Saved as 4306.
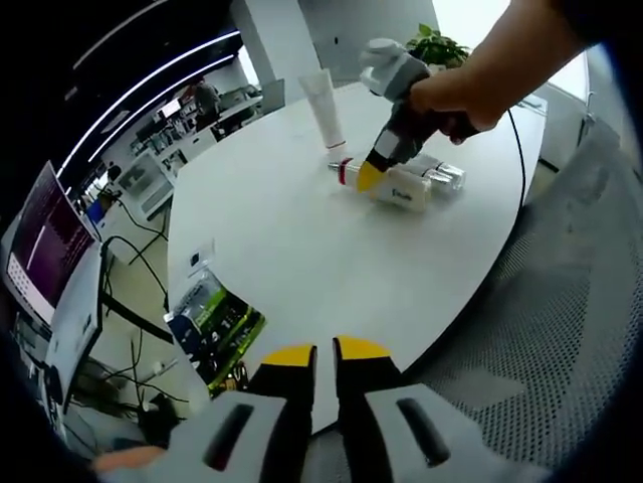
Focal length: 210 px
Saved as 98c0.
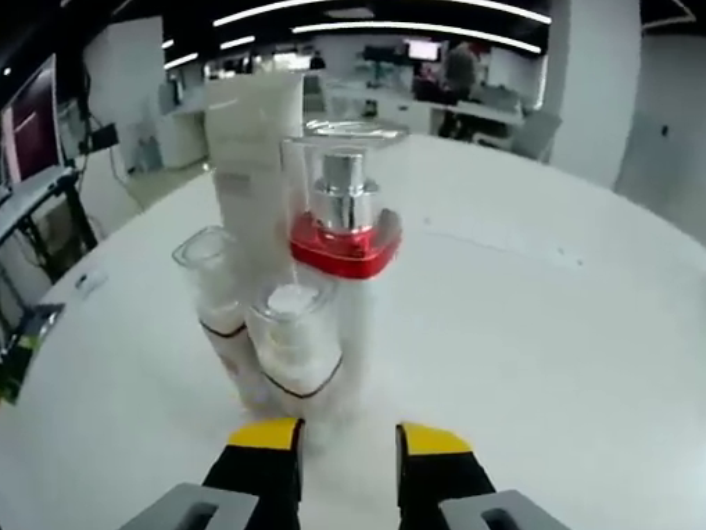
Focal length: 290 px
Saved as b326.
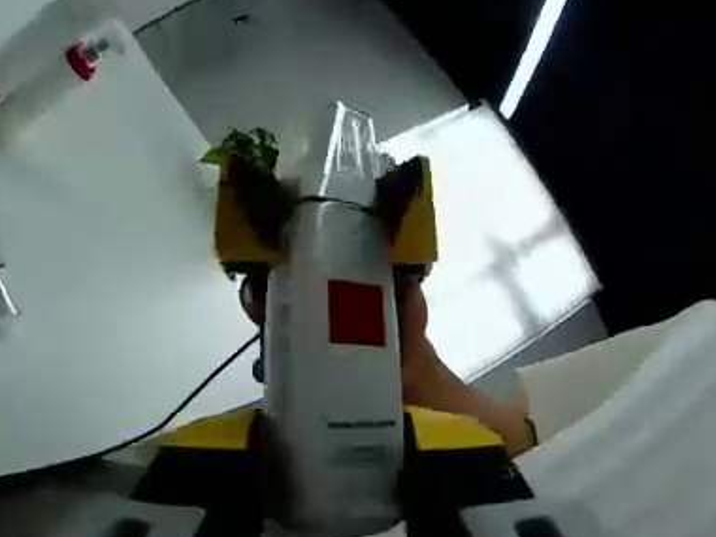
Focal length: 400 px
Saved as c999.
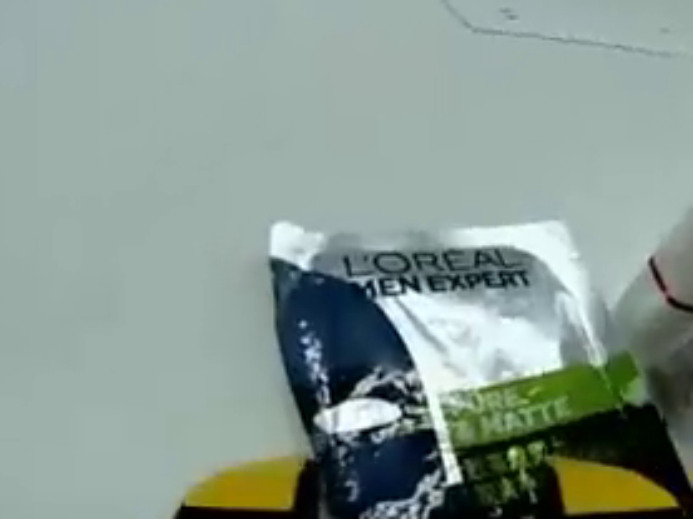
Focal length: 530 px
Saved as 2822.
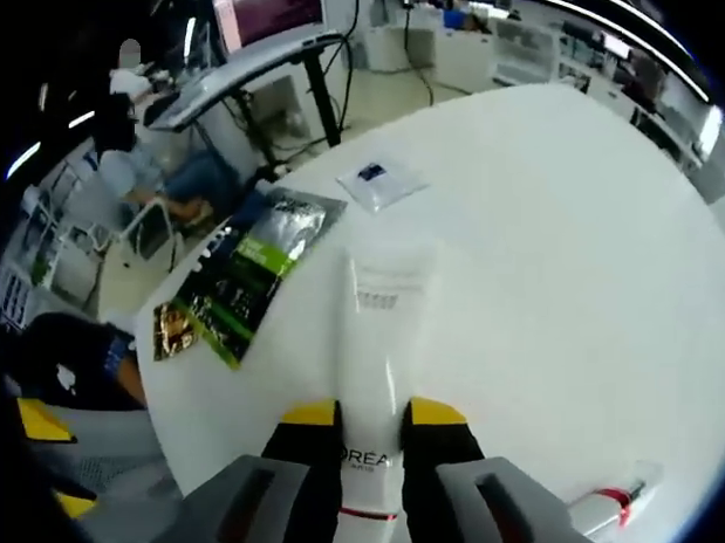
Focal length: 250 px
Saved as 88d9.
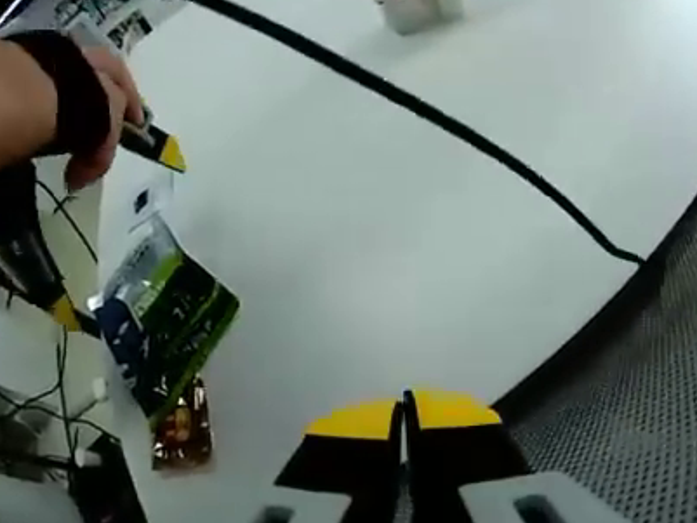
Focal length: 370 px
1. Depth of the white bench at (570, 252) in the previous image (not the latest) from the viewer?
approx. 15.0 cm
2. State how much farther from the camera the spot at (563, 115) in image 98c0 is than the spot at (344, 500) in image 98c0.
approx. 157.2 cm
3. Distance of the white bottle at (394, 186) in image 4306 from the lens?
approx. 25.8 cm
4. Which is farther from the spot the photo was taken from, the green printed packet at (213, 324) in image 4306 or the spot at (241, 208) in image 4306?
the spot at (241, 208) in image 4306
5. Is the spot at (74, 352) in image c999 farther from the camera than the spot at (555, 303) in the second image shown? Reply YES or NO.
NO
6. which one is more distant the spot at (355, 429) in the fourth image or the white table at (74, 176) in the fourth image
the white table at (74, 176) in the fourth image
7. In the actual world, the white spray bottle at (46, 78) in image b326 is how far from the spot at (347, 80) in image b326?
approx. 291.5 cm
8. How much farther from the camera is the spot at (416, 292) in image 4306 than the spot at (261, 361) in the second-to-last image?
4.9 cm
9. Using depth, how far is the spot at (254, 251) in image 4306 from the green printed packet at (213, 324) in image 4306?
approx. 12.4 cm
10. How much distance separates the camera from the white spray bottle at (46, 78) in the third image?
approx. 25.5 cm
